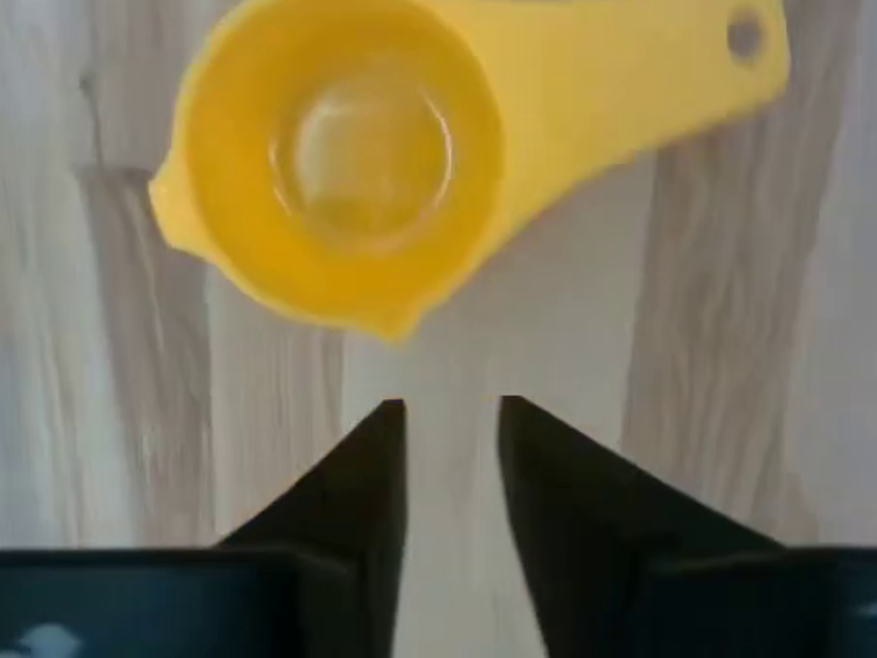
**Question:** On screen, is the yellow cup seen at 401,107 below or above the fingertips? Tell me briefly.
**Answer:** In the image, the yellow cup seen at 401,107 is above the fingertips.

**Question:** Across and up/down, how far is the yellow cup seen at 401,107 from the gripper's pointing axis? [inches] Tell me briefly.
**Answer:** Shift 0.3 inches left and 2.0 inches up.

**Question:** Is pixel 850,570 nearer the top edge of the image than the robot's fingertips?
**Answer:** No.

